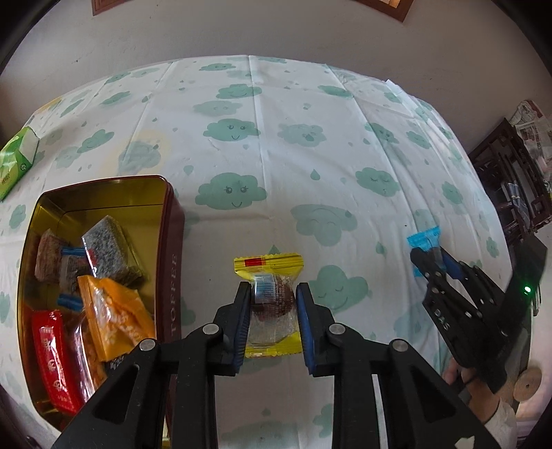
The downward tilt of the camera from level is 64°.
